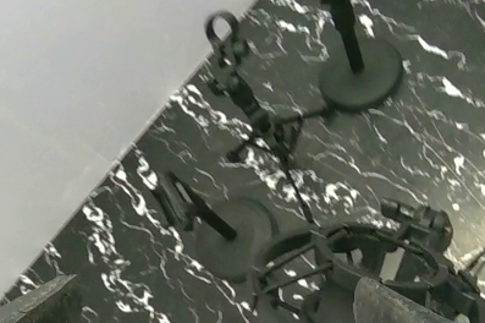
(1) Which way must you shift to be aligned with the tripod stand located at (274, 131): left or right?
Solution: Right
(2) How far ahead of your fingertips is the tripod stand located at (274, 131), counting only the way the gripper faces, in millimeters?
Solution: 369 mm
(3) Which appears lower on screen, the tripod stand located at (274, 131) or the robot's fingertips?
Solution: The robot's fingertips
